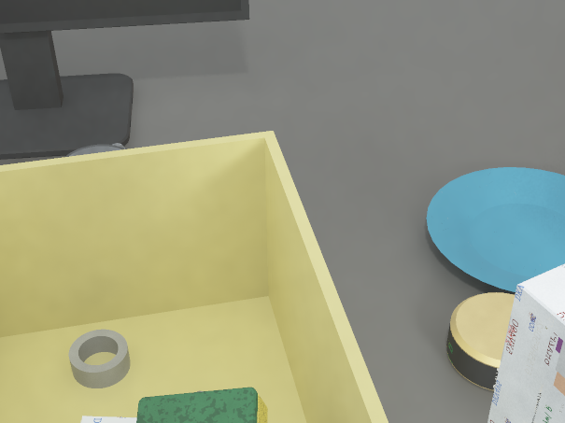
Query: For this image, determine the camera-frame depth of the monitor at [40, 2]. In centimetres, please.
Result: 92.1
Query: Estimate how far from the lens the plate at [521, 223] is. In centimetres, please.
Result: 84.1
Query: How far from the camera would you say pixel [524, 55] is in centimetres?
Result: 112.3
